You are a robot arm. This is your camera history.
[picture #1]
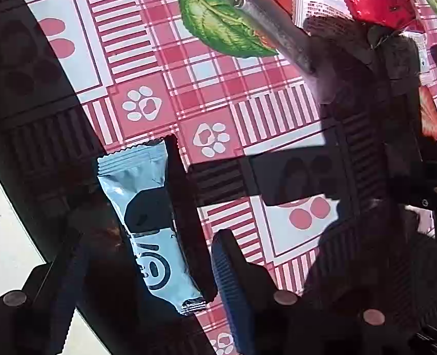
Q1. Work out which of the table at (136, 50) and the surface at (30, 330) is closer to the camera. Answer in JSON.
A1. {"estimate": "surface at (30, 330)"}

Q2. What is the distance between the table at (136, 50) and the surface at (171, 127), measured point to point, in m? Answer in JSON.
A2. {"estimate_m": 0.047}

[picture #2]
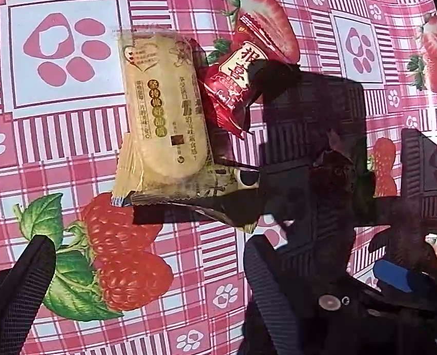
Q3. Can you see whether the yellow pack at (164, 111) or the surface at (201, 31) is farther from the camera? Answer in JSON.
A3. {"estimate": "surface at (201, 31)"}

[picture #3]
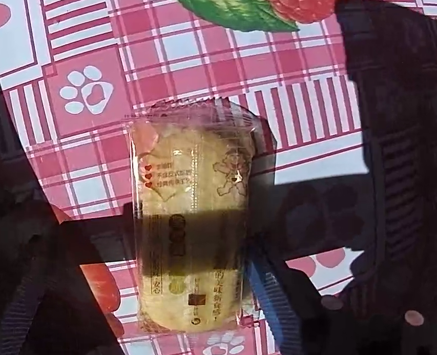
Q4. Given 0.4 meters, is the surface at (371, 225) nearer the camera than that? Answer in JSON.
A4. {"estimate": true}

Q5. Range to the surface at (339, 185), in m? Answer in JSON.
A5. {"estimate_m": 0.161}

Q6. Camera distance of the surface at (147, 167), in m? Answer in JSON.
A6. {"estimate_m": 0.113}

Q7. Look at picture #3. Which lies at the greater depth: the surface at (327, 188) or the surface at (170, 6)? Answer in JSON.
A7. {"estimate": "surface at (327, 188)"}

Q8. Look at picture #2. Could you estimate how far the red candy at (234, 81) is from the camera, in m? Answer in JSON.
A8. {"estimate_m": 0.189}

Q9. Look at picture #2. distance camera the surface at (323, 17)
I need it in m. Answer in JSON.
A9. {"estimate_m": 0.258}

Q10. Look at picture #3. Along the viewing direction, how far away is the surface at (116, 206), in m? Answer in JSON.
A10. {"estimate_m": 0.141}

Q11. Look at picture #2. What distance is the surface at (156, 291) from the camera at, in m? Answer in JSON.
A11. {"estimate_m": 0.200}

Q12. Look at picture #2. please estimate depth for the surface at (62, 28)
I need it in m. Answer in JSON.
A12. {"estimate_m": 0.156}

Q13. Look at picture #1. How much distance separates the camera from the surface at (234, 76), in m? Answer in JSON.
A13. {"estimate_m": 0.178}

